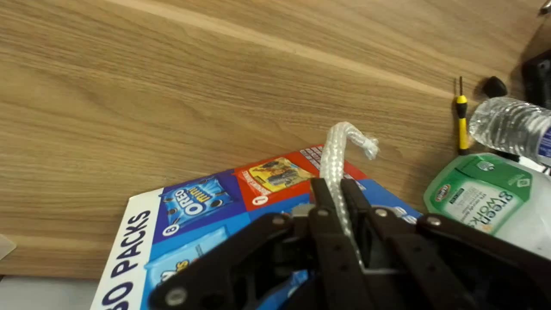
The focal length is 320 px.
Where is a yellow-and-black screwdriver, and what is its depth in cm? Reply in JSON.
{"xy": [462, 99], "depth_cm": 39.7}
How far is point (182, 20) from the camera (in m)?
0.307
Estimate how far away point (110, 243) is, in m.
0.375
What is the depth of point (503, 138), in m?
0.370
